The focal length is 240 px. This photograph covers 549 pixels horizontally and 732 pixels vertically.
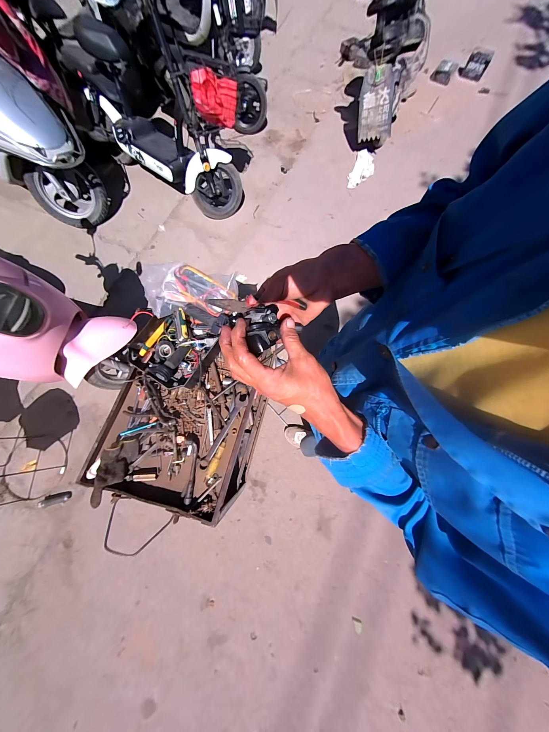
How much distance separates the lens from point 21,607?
111.6 cm

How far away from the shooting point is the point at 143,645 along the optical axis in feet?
3.421

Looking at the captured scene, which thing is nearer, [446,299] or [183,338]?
[446,299]

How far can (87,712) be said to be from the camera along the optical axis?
38.91 inches

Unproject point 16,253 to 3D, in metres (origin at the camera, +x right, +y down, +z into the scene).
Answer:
(-1.645, -0.714, 1.499)

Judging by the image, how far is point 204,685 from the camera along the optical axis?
1.008 metres

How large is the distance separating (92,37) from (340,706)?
10.153ft

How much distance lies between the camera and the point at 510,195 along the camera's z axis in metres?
0.193

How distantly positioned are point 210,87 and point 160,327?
1.333 metres

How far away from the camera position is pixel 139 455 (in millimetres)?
675

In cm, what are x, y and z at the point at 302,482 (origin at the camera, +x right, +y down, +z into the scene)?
(14.4, 61.5, 125.9)

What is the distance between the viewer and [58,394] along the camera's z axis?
1.334 metres

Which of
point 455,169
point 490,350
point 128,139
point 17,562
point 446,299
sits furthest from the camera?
point 455,169

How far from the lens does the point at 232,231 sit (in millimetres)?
1664

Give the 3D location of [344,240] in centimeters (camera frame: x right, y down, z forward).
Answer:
(47.9, -86.7, 164.4)

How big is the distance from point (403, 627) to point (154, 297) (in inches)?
65.34

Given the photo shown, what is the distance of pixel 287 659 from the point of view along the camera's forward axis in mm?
1030

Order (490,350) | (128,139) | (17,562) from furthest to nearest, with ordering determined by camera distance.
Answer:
1. (128,139)
2. (17,562)
3. (490,350)

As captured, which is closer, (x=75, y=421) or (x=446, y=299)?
(x=446, y=299)

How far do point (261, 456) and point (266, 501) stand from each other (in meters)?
0.222

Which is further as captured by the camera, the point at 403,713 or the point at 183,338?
the point at 403,713

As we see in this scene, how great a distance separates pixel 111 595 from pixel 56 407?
981 mm

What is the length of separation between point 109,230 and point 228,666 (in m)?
2.461
